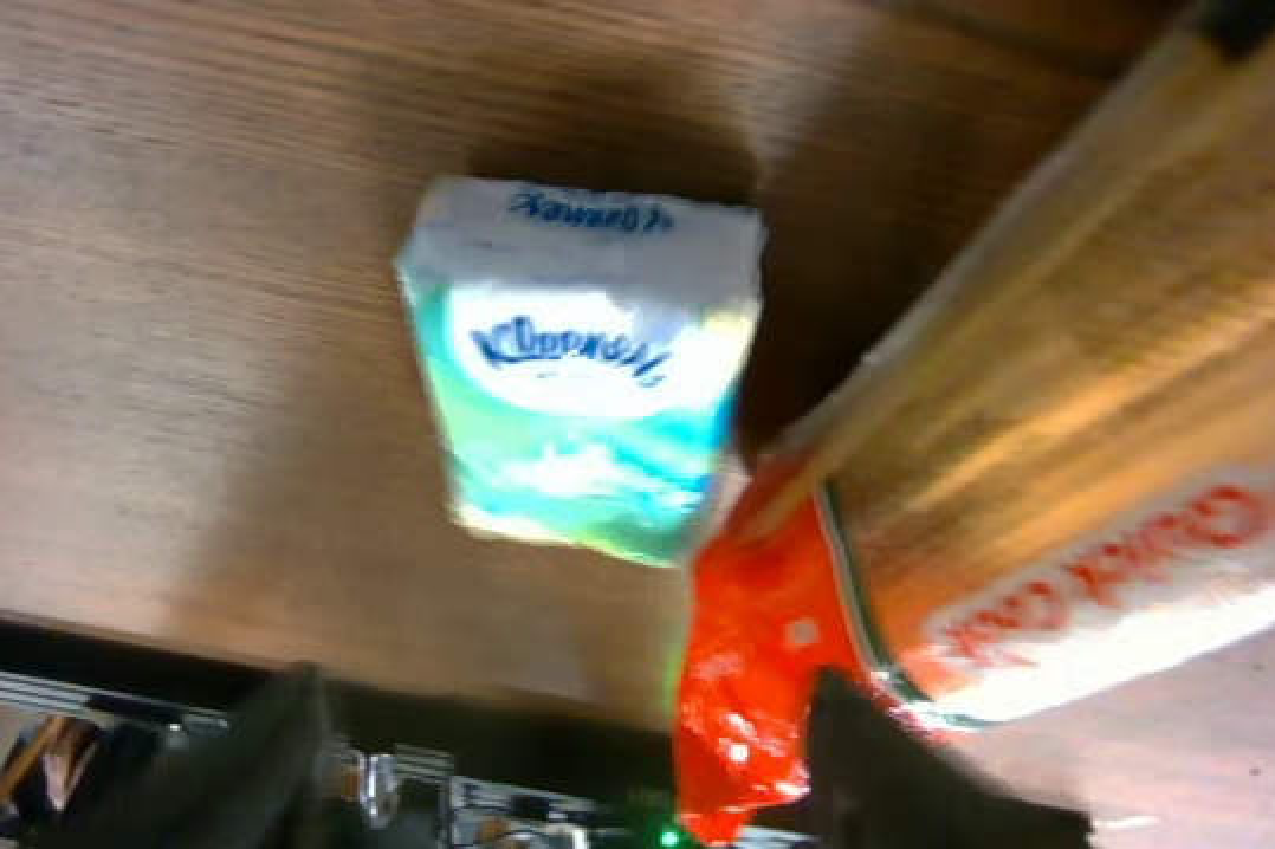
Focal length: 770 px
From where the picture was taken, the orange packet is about 95 mm away.
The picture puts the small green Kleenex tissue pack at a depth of 117 mm.
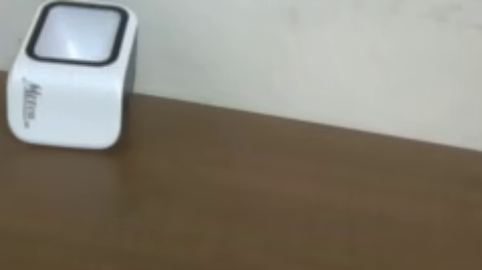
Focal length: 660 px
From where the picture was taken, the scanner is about 510 mm away.
